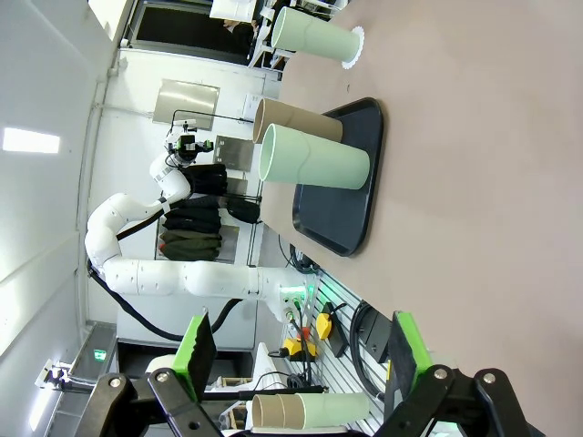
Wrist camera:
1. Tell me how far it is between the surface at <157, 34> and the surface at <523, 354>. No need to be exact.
5.2 m.
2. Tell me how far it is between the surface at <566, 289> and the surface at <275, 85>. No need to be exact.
4.8 m.
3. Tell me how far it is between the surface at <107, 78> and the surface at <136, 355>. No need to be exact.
4.1 m.
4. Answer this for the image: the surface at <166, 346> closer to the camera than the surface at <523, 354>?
No.
